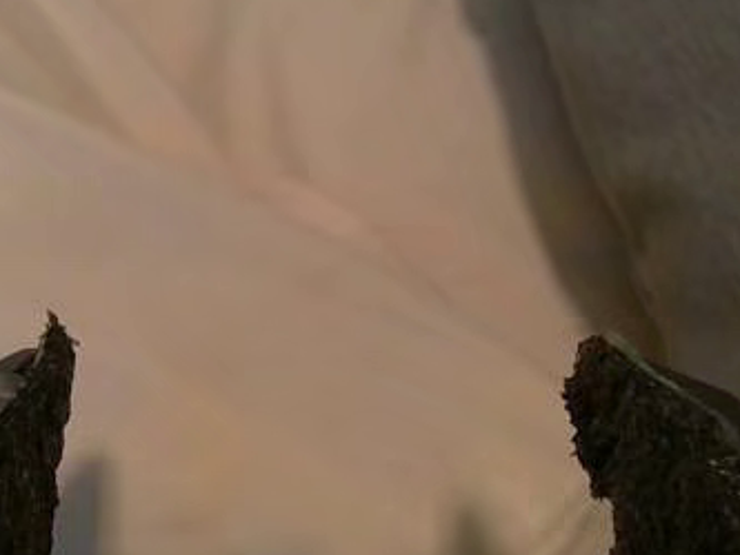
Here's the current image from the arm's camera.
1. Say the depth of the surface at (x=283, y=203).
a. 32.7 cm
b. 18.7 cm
a. 32.7 cm
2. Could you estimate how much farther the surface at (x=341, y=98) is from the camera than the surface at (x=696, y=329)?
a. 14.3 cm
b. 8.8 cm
a. 14.3 cm
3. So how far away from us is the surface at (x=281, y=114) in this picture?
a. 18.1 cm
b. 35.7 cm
b. 35.7 cm
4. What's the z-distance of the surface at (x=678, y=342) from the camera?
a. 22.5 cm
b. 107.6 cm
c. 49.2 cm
a. 22.5 cm
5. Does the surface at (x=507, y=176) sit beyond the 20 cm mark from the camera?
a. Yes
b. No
a. Yes
